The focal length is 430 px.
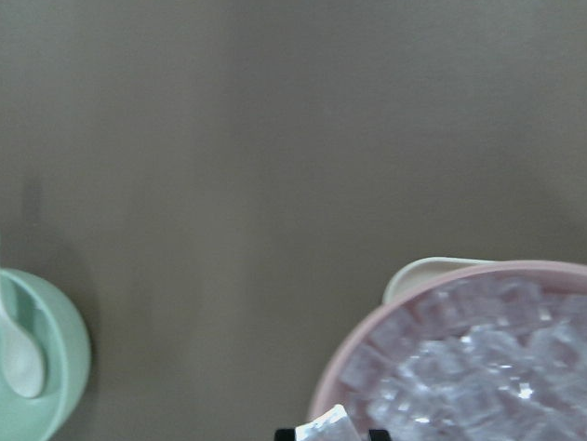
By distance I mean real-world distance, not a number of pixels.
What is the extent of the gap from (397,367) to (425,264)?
0.256ft

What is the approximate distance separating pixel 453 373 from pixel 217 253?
0.177 metres

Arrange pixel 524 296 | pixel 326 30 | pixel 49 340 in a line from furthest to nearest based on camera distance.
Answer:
pixel 49 340, pixel 326 30, pixel 524 296

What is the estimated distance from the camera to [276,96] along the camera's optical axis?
306mm

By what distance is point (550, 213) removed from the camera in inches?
10.60

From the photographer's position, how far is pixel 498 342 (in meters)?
0.213

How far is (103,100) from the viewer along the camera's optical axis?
0.335 m

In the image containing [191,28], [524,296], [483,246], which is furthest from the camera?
[191,28]

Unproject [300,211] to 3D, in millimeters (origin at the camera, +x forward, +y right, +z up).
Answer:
(303, 5, 6)

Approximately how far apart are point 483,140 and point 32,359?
367mm

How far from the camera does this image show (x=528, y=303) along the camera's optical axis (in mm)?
213

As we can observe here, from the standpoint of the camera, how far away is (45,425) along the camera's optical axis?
321 mm

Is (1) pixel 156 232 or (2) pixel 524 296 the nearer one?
(2) pixel 524 296

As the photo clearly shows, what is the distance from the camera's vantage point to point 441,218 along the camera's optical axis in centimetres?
28.3

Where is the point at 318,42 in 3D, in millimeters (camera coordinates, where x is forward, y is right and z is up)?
(300, 18, 124)

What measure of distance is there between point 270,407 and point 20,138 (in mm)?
293

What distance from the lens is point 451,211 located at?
0.281 meters

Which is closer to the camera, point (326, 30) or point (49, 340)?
point (326, 30)

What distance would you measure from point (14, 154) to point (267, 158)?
0.216 meters

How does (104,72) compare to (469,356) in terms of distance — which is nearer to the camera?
(469,356)

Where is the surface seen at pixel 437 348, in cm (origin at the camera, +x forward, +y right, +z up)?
(22.0, 7.4, -6.6)

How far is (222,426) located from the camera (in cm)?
31.6

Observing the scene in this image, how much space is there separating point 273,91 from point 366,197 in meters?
0.101
